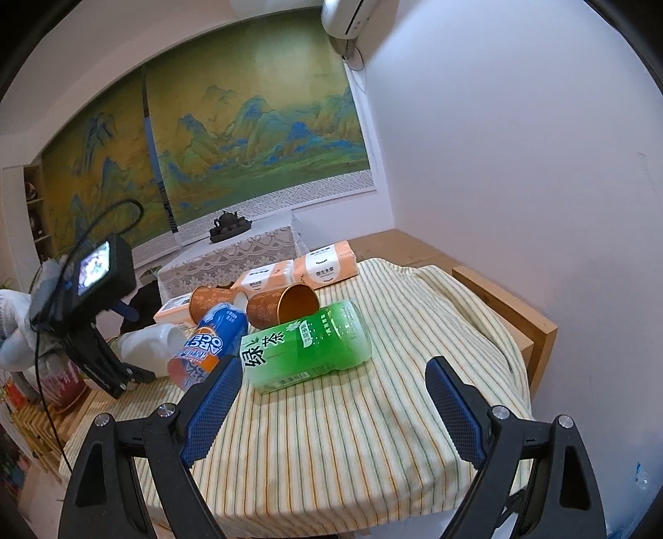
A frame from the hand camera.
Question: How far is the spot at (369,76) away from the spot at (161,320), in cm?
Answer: Around 177.1 centimeters.

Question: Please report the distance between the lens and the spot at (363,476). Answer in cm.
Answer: I'd estimate 14.6 centimeters.

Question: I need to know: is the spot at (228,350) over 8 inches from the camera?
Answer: Yes.

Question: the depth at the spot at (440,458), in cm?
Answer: Maybe 14.1 centimeters.

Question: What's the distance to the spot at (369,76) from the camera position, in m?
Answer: About 1.247 meters from the camera.

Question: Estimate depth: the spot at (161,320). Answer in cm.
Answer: Looks like 41.0 centimeters.

